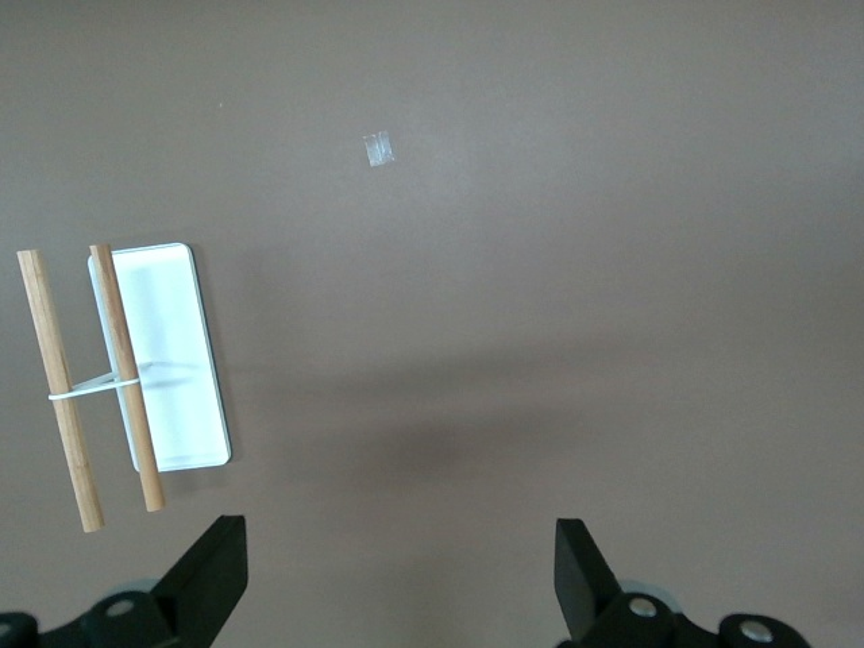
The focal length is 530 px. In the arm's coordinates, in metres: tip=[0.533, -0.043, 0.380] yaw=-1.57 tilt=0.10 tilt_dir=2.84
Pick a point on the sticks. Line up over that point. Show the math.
Sticks: at (60, 388)
Where the gripper would land: (437, 321)
Offset right in the picture ≈ -0.304 m
Offset up in the picture ≈ -0.025 m
Picture right, in the arm's axes = (cos(yaw), sin(yaw)) = (cos(-1.57), sin(-1.57)) = (0.001, -1.000)
Picture up, in the arm's axes = (-sin(yaw), cos(yaw)) = (1.000, 0.001)
Move = offset right · picture right + offset up · picture up = -0.304 · (0.001, -1.000) + (-0.025) · (1.000, 0.001) = (-0.025, 0.304) m
Target = tip + move = (0.533, -0.043) + (-0.025, 0.304) = (0.508, 0.261) m
Length of the move = √((-0.025)² + 0.304²) = 0.305 m
Lined up before the move (within 0.02 m)? 0.305 ≥ 0.02, so no
